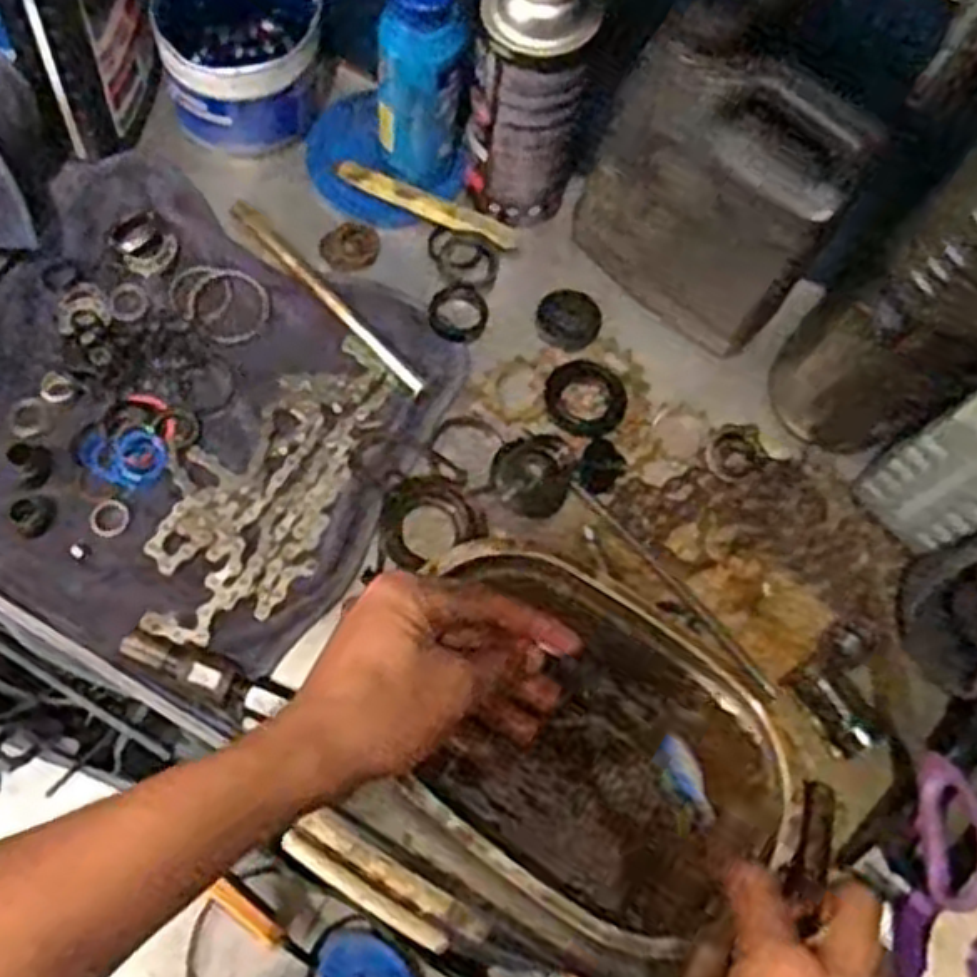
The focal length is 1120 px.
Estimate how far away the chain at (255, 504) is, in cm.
62.3
